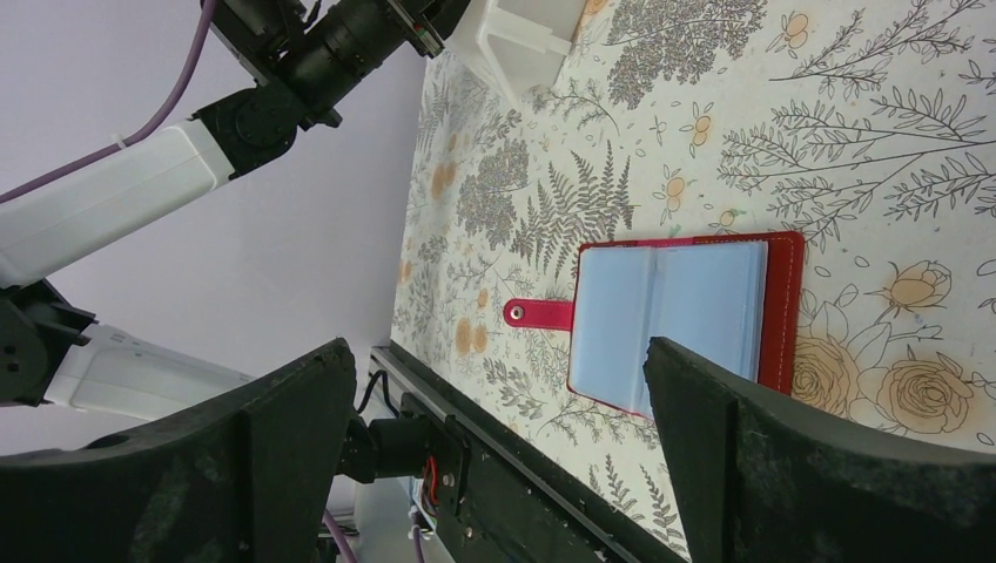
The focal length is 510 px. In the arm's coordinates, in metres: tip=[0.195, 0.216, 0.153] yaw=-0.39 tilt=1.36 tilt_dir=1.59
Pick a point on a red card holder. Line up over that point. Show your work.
Red card holder: pixel (530, 313)
Spot straight below the gripper: (805, 365)
Offset right in the picture ≈ -0.182 m
Offset up in the picture ≈ 0.050 m
Picture right, in the arm's axes = (cos(yaw), sin(yaw)) = (cos(-0.39), sin(-0.39)) = (0.925, -0.380)
Picture up, in the arm's axes = (-sin(yaw), cos(yaw)) = (0.380, 0.925)
Move = offset right × picture right + offset up × picture up = -0.182 × (0.925, -0.380) + 0.050 × (0.380, 0.925) = (-0.149, 0.115) m
Goal = tip + move = (0.195, 0.216) + (-0.149, 0.115) = (0.046, 0.331) m
Distance to move = √((-0.149)² + 0.115²) = 0.188 m
Lined up already (within 0.02 m)? 0.188 ≥ 0.02, so no
